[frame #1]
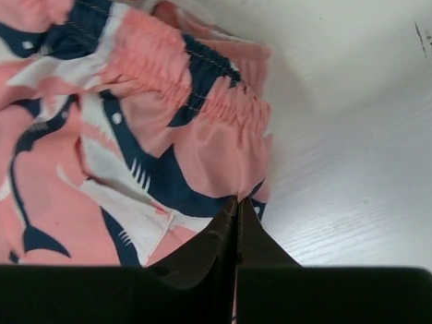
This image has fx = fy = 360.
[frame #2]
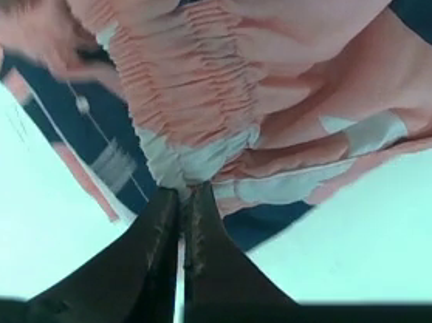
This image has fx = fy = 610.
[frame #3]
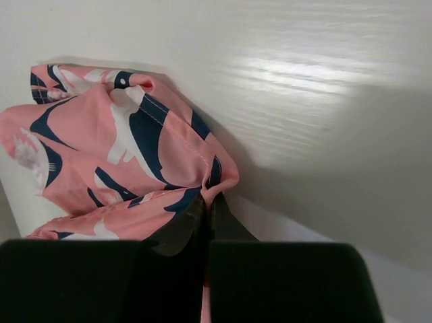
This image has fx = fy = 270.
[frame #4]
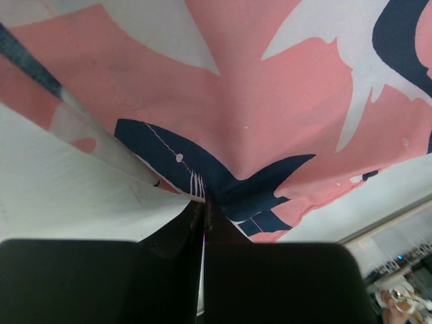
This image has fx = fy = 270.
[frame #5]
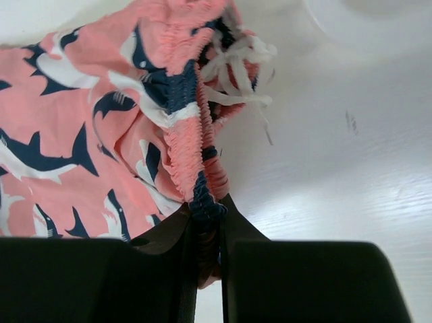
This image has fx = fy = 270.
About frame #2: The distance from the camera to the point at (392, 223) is 251mm.
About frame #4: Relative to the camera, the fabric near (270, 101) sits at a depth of 115mm.
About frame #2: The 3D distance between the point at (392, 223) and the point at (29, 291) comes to 149mm.
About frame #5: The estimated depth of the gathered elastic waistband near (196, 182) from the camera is 113mm.
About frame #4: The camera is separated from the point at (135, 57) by 83mm.
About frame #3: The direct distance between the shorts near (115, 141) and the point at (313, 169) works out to 121mm.
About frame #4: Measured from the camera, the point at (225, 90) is 103mm away.
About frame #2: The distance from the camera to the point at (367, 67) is 169mm.
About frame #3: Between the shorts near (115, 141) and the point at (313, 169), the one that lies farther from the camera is the shorts near (115, 141).
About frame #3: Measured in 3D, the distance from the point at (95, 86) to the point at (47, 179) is 119mm.
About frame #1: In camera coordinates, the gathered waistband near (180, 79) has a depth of 171mm.
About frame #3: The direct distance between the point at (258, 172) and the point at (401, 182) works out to 63mm.
